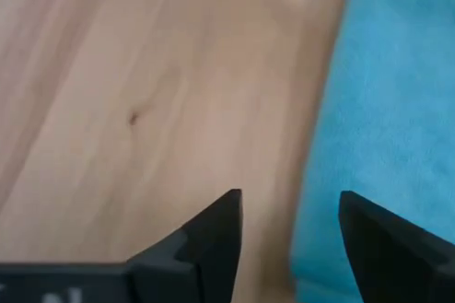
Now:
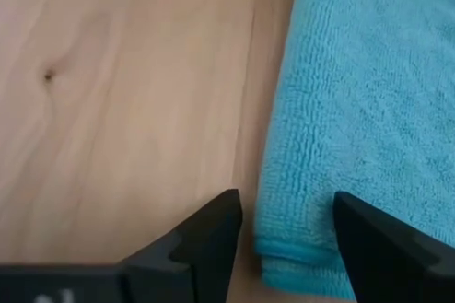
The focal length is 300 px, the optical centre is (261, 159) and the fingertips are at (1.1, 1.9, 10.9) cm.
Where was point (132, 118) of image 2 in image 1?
[194, 153]
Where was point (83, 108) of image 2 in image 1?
[157, 144]
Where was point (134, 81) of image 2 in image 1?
[196, 125]
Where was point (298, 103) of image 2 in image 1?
[334, 141]
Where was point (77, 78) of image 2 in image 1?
[154, 120]
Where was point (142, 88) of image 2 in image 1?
[202, 131]
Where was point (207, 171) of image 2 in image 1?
[252, 197]
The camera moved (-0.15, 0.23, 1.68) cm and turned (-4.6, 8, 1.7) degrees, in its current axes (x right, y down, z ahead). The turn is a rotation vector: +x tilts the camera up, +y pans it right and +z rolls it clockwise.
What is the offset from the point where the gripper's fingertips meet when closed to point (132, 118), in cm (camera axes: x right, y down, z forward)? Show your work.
In image 1: (194, 153)
Lens distortion: small, but there's too little parallax to triangulate reliably
Depth ≈ 9.6 cm
Right of the camera = (x - centre x) × depth / focal length = (132 - 261) × 9.6 / 300 = -4.1 cm
Down from the camera = (y - centre y) × depth / focal length = (118 - 159) × 9.6 / 300 = -1.3 cm
From the fingertips = (right, down, depth) - fingertips = (-4.1, -1.3, 9.6) - (1.1, 1.9, 10.9) = (-5.2, -3.2, -1.3) cm
Between the fingers? no
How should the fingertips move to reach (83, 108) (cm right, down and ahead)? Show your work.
In image 1: (157, 144)
Lens distortion: small
Without the rotation = (157, 144) rotated by (4.6, -8, -1.7) degrees = (106, 122)
Disparity in x = 106 - 83 = 23 px
Pixels from centre = 106 - 261 = -155 px
Depth = (focal length × move right - pixels from centre × move ahead) / disparity = (300 × (-0.15) - (-155) × 1.68) / 23 = (-45 - (-260.4)) / 23 = 215.4 / 23 = 9.4 cm
Right of the camera = (x - centre x) × depth / focal length = (83 - 261) × 9.4 / 300 = -5.6 cm
Down from the camera = (y - centre y) × depth / focal length = (108 - 159) × 9.4 / 300 = -1.6 cm
From the fingertips = (right, down, depth) - fingertips = (-5.6, -1.6, 9.4) - (1.1, 1.9, 10.9) = (-6.7, -3.5, -1.5) cm
Between the fingers? no
